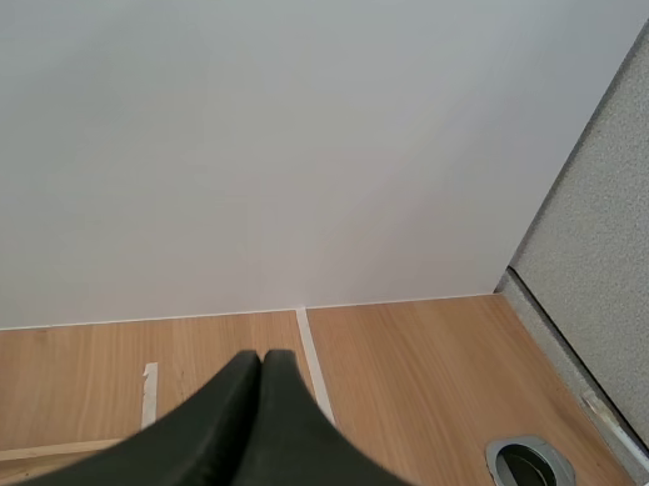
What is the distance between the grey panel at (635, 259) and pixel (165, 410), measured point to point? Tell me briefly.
Straight line: 17.9 inches.
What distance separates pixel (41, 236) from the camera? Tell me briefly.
Maybe 16.7 inches.
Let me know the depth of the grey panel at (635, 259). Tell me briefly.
Roughly 17.5 inches.
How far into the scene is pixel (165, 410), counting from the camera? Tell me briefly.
Looks like 17.6 inches.
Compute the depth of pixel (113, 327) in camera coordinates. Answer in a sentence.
The depth is 20.2 inches.
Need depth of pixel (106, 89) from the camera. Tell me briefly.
13.7 inches, roughly.
